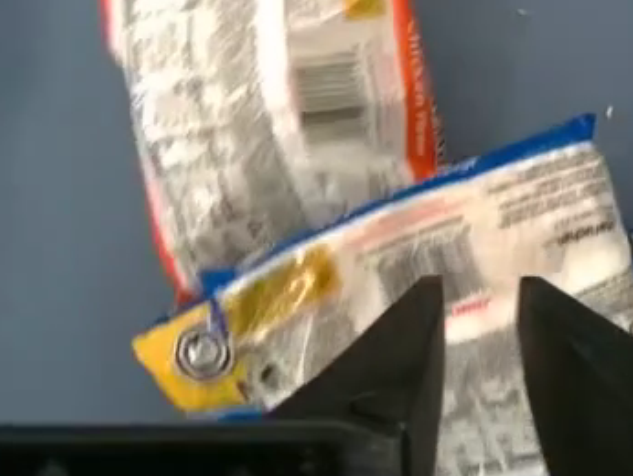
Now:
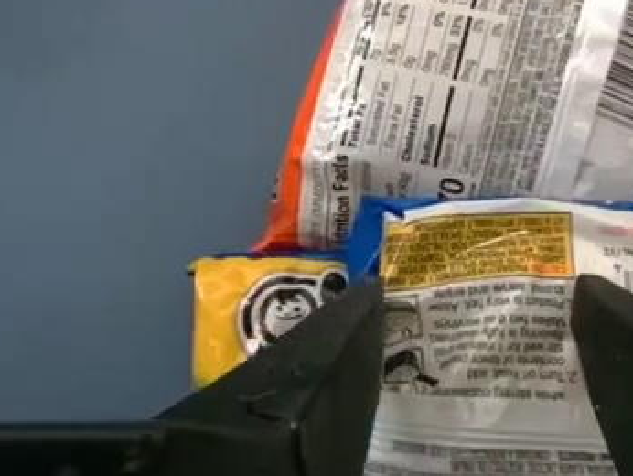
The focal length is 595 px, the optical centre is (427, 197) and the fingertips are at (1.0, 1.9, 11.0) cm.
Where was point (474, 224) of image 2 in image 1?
[271, 278]
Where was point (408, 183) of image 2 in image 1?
[229, 237]
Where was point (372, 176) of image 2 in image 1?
[207, 243]
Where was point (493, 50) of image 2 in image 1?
[228, 141]
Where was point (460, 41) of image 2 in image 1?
[208, 144]
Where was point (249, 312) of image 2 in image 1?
[179, 360]
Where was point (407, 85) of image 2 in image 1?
[194, 182]
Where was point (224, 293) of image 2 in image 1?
[158, 357]
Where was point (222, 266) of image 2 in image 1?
[149, 339]
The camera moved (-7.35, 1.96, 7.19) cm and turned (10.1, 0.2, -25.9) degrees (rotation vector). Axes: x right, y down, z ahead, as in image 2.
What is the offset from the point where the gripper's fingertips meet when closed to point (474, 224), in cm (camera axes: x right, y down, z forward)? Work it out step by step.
In image 1: (271, 278)
Lens distortion: small
Corrected for the turn = (271, 278) rotated by (-10.1, -0.2, 25.9) degrees = (220, 304)
Parallax in x = 220 - 474 = -254 px
Pixels from centre = 220 - 427 = -207 px
Depth = (focal length * move right - pixels from centre * move ahead) / parallax = (595 * (-7.35) - (-207) * 7.19) / (-254) = (-4373.25 - (-1488.33)) / (-254) = -2884.92 / (-254) = 11.4 cm
Right of the camera = (x - centre x) * depth / focal length = (474 - 427) * 11.4 / 595 = 0.9 cm
Down from the camera = (y - centre y) * depth / focal length = (224 - 197) * 11.4 / 595 = 0.5 cm
Offset = (right, down, depth) - fingertips = (0.9, 0.5, 11.4) - (1.0, 1.9, 11.0) = (-0.1, -1.4, 0.4) cm
If I closed now, would that point be between the fingertips? maybe
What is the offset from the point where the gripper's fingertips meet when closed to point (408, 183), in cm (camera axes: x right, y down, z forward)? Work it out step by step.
In image 1: (229, 237)
Lens distortion: small
Corrected for the turn = (229, 237) rotated by (-10.1, -0.2, 25.9) degrees = (203, 247)
Parallax in x = 203 - 408 = -205 px
Pixels from centre = 203 - 427 = -224 px
Depth = (focal length * move right - pixels from centre * move ahead) / parallax = (595 * (-7.35) - (-224) * 7.19) / (-205) = (-4373.25 - (-1610.56)) / (-205) = -2762.69 / (-205) = 13.5 cm
Right of the camera = (x - centre x) * depth / focal length = (408 - 427) * 13.5 / 595 = -0.4 cm
Down from the camera = (y - centre y) * depth / focal length = (183 - 197) * 13.5 / 595 = -0.3 cm
Offset = (right, down, depth) - fingertips = (-0.4, -0.3, 13.5) - (1.0, 1.9, 11.0) = (-1.4, -2.2, 2.5) cm
If I closed now, would that point be between the fingertips? no
